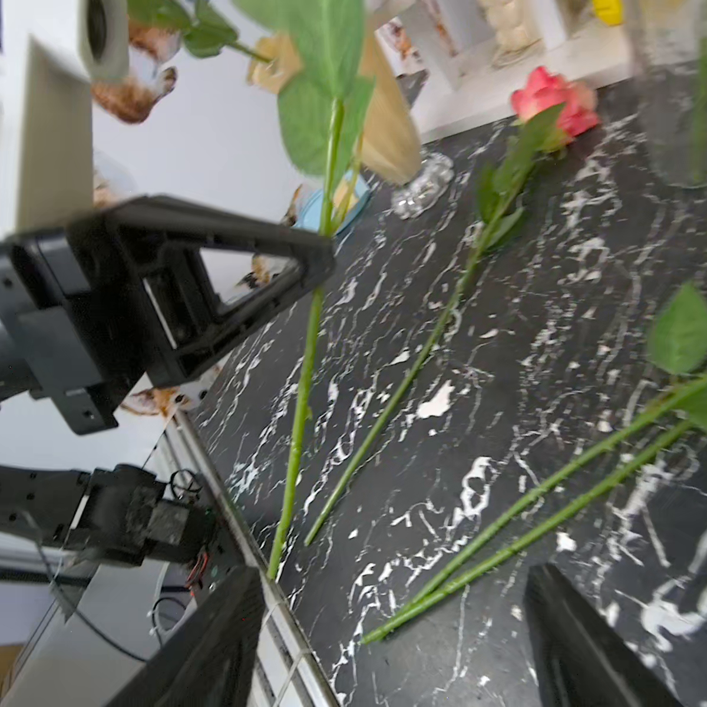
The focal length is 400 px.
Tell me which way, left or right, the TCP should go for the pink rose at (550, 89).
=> right
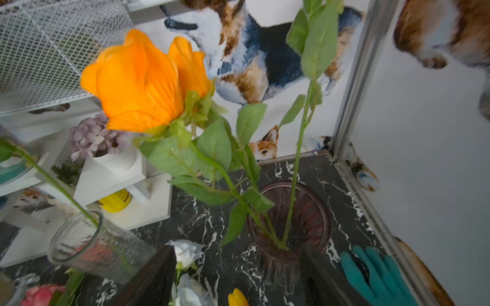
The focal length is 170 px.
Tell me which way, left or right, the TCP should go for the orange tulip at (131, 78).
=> left
